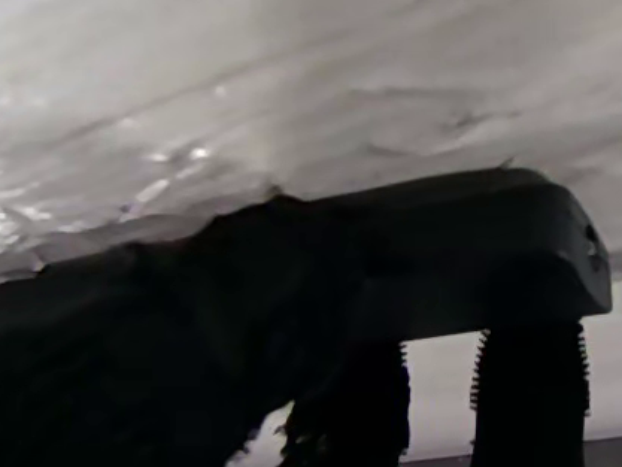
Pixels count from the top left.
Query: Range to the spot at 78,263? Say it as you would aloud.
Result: one hundred thirty-two millimetres
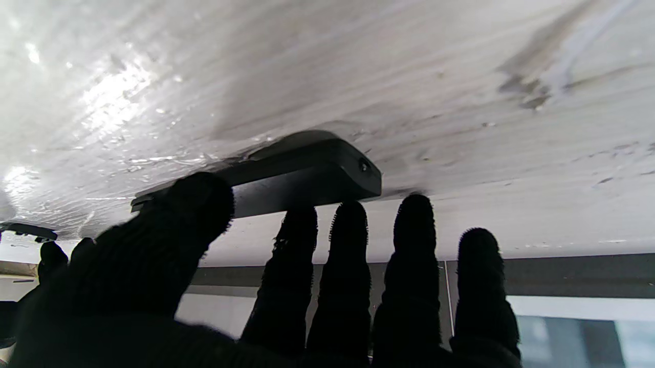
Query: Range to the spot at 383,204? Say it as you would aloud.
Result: one hundred seventy-two millimetres
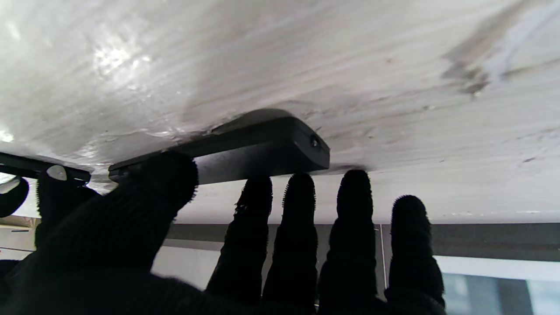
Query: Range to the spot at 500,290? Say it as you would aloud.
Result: three hundred sixty-three millimetres
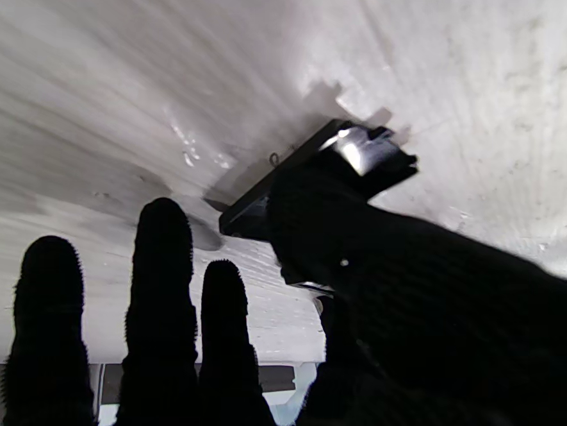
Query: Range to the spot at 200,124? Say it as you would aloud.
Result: eighty-three millimetres
